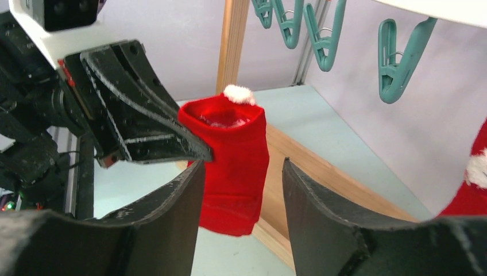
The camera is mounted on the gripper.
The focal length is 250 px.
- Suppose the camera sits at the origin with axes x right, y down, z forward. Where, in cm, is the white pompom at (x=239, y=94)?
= (-0.5, -3.3, 18.9)
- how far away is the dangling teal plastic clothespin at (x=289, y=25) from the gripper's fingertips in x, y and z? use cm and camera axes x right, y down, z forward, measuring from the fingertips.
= (4.6, -12.9, 9.7)
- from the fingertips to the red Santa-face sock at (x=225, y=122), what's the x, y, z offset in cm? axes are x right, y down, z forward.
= (-1.4, -2.9, 4.5)
